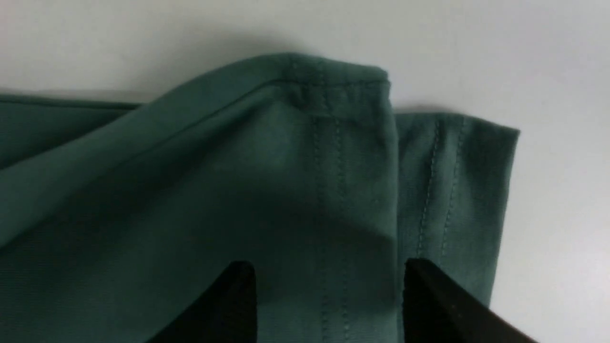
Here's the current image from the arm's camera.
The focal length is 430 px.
[request] Find the distance between the spot at <51, 305> and the spot at <526, 231>.
a. 13.5 cm
b. 8.7 cm
[reply] a. 13.5 cm
[request] Find the distance between the spot at <283, 49> and the spot at <120, 259>.
a. 7.5 cm
b. 16.3 cm
c. 3.5 cm
[reply] a. 7.5 cm
[request] Find the distance between the spot at <402, 262> and the spot at <363, 192>.
a. 3.5 cm
b. 2.3 cm
[reply] b. 2.3 cm
[request] How far back from the lens is the spot at <120, 259>?
a. 7.2 cm
b. 20.4 cm
c. 12.1 cm
d. 34.3 cm
[reply] c. 12.1 cm
[request] What's the depth of the spot at <283, 49> in this frame?
a. 12.6 cm
b. 20.1 cm
c. 7.9 cm
d. 32.0 cm
[reply] a. 12.6 cm
[request] Estimate the distance from the camera to the spot at <51, 305>.
a. 12.0 cm
b. 5.5 cm
c. 17.8 cm
d. 8.1 cm
[reply] a. 12.0 cm
[request] From this vantage point, how far off is the spot at <418, 158>?
a. 2.1 cm
b. 6.8 cm
c. 3.8 cm
d. 12.1 cm
[reply] d. 12.1 cm
